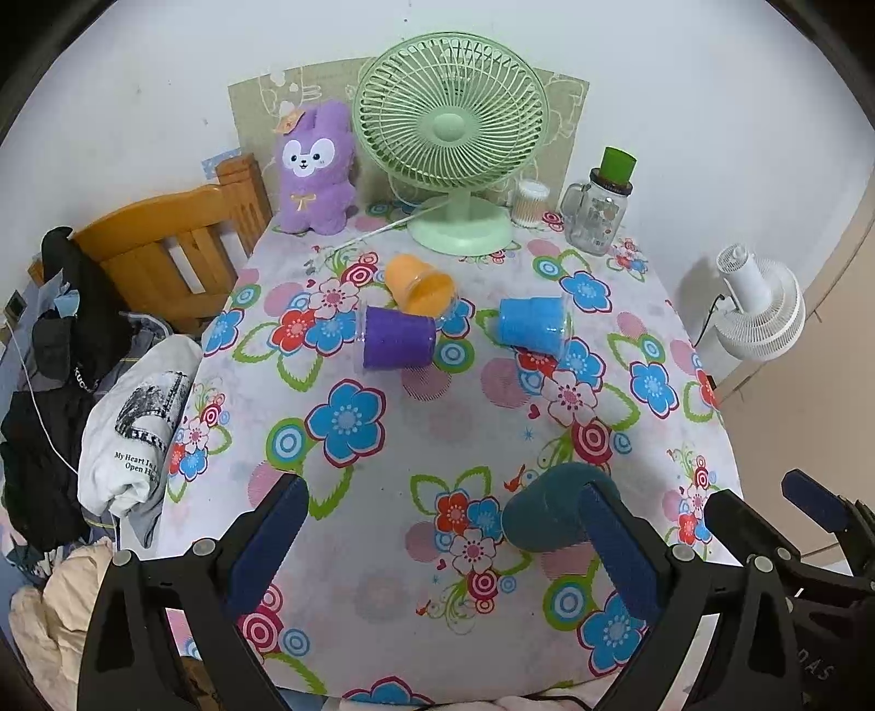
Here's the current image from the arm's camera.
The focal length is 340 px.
**Question:** Order the teal cup at (551, 510) and the purple cup at (397, 345) by distance to the camera: which is closest?
**Answer:** That would be the teal cup.

**Question:** What gripper opening do I need for the blue cup at (533, 327)?
**Answer:** 7.5 centimetres or so.

**Question:** Depth of the floral tablecloth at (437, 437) from the viewer?
**Answer:** I'd say 33.8 centimetres.

